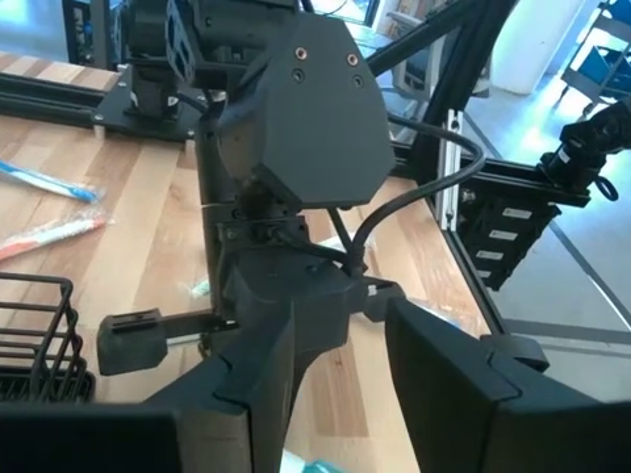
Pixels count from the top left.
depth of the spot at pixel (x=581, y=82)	379.5 centimetres
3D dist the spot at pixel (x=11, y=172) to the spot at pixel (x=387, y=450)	42.1 centimetres
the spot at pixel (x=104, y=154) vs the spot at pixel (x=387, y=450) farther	The spot at pixel (x=104, y=154)
